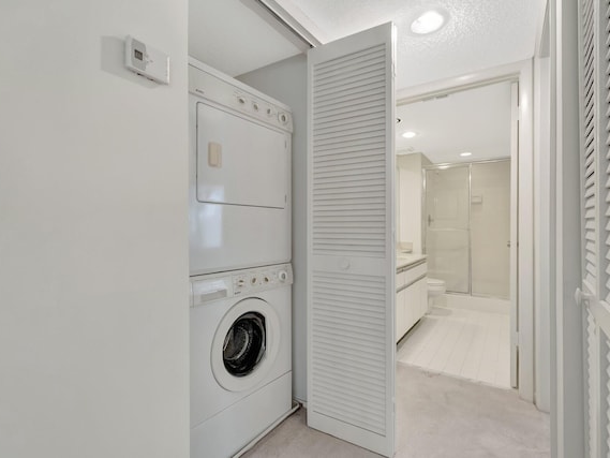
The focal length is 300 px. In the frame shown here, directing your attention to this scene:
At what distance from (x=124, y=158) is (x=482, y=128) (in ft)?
11.2

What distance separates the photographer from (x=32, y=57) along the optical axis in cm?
71

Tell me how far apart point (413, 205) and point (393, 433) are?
3349 mm

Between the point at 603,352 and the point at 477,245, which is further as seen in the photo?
the point at 477,245

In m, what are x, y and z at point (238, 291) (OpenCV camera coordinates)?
(-0.33, 0.31, 1.50)

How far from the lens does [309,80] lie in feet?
5.65

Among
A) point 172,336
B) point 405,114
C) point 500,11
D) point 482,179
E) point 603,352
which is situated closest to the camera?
point 603,352

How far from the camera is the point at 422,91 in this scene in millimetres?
2274

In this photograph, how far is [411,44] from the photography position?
1803 millimetres

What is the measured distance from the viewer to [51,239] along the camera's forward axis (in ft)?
2.41

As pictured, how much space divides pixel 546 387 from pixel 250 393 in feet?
5.87

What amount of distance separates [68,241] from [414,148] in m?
3.95

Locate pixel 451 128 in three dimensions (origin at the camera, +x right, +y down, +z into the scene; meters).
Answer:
(1.57, -1.07, 3.17)

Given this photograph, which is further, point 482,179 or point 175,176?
point 482,179

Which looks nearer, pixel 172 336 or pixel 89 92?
pixel 89 92

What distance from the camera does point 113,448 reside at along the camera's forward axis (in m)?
0.85

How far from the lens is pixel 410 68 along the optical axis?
2059 millimetres

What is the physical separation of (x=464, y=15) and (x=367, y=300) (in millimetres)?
1573

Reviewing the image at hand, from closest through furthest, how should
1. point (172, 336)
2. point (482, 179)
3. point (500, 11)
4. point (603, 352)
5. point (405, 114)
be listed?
point (603, 352) < point (172, 336) < point (500, 11) < point (405, 114) < point (482, 179)

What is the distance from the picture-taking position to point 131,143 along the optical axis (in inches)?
34.7

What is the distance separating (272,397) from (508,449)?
1.25 metres

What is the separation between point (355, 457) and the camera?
1.48m

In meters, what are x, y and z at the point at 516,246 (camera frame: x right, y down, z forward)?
(1.49, 0.12, 2.08)
